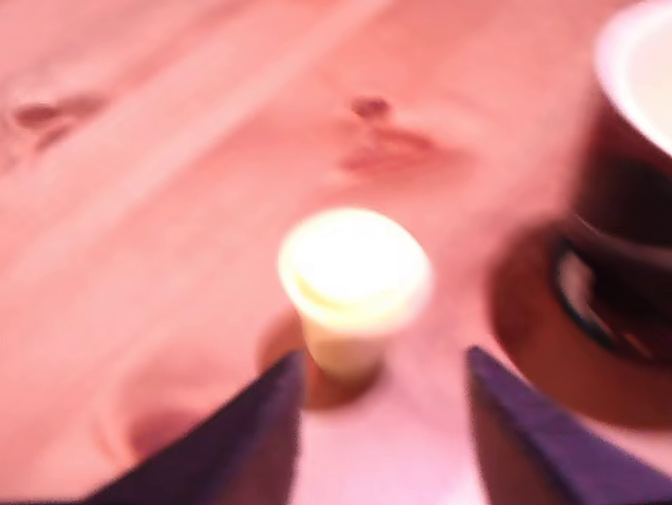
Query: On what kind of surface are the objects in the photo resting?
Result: The objects are resting on a wooden surface with visible grain and knots.
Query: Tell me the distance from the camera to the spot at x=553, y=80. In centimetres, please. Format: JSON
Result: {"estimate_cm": 28.4}
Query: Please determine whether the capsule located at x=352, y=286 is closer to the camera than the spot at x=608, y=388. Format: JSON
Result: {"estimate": true}
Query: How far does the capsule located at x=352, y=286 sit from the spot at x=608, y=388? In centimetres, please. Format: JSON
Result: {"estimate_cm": 8.6}
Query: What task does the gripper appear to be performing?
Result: The gripper appears to be approaching a small, pale object in order to pick it up.
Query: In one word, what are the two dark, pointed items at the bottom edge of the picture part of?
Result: Gripper
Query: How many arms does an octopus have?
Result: An octopus has eight arms.
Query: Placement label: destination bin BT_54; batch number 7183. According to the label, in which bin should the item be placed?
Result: Bin BT_54
